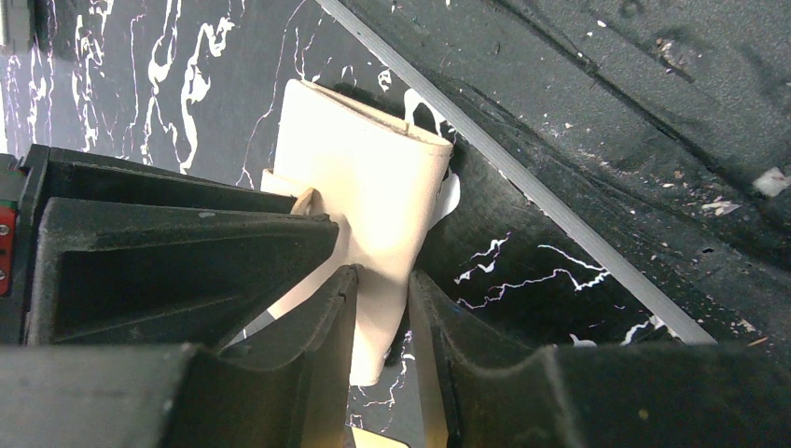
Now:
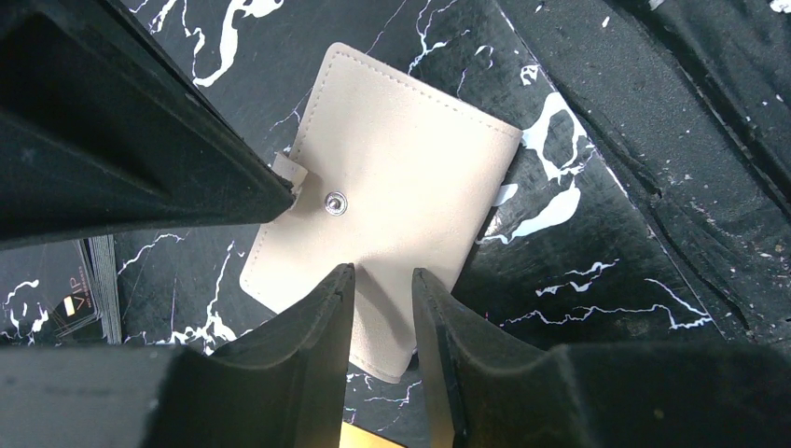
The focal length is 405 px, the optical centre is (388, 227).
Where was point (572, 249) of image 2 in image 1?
[469, 233]
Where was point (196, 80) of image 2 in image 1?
[182, 165]
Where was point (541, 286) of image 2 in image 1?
[456, 274]
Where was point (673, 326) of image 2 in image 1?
[578, 287]
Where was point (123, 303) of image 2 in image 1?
hidden
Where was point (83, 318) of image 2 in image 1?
hidden
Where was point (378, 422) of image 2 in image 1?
[379, 424]
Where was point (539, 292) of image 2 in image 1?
[457, 280]
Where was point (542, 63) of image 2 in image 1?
[410, 58]
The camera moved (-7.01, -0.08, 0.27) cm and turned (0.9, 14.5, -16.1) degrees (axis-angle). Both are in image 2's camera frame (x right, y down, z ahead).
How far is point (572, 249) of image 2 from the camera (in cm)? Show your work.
Same point in image 1: (469, 233)
Lens distortion: small
Without the rotation = (469, 233) rotated by (-0.9, -14.5, 16.1) degrees = (361, 247)
Parallax in x = 361 - 572 = -211 px
Pixels from centre = 361 - 388 = -27 px
Depth = (focal length * move right - pixels from centre * move ahead) / parallax = (405 * (-7.01) - (-27) * 0.27) / (-211) = (-2839.05 - (-7.29)) / (-211) = -2831.76 / (-211) = 13.4 cm
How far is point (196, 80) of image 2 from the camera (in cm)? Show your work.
Same point in image 1: (182, 165)
Lens distortion: small
Without the rotation = (182, 165) rotated by (-0.9, -14.5, 16.1) degrees = (64, 81)
Parallax in x = 64 - 196 = -132 px
Pixels from centre = 64 - 388 = -324 px
Depth = (focal length * move right - pixels from centre * move ahead) / parallax = (405 * (-7.01) - (-324) * 0.27) / (-132) = (-2839.05 - (-87.48)) / (-132) = -2751.57 / (-132) = 20.8 cm
